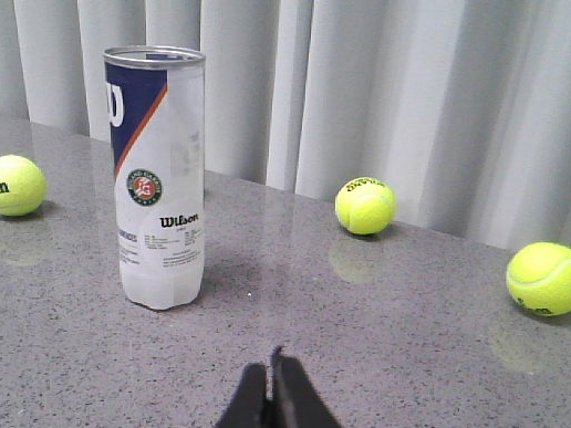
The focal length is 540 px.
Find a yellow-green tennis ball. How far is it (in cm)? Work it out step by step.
Position in the image: (14, 187)
Endpoints: (13, 155), (13, 215)
Size in the image = 215 - 155 = 60 px
Physical size ≈ 6.5 cm
Depth = focal length * physical size / size in the image = 540 * 6.5 / 60 = 58.5 cm
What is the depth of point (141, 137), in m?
0.392
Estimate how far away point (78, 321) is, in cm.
44.8
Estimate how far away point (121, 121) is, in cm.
39.0
